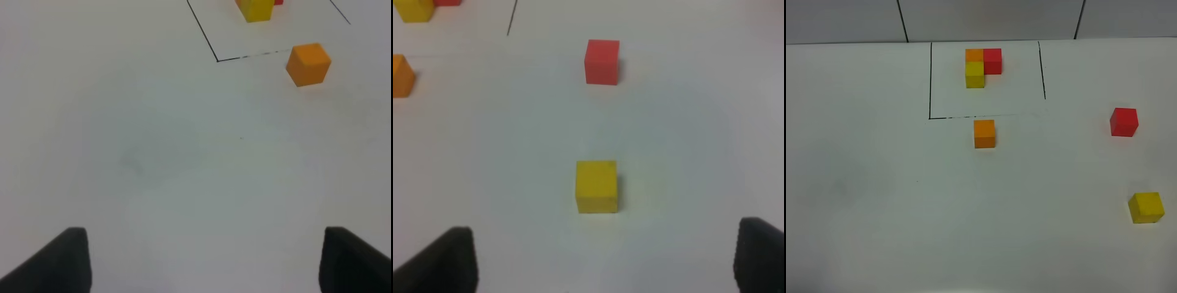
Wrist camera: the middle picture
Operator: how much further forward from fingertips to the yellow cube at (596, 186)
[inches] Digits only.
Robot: 8.3
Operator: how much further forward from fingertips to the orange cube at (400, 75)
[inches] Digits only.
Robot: 14.9
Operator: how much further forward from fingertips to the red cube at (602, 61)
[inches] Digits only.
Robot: 14.2
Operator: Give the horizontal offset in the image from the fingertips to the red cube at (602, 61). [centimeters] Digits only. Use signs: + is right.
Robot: 2.4
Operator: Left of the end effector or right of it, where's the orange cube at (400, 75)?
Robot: left
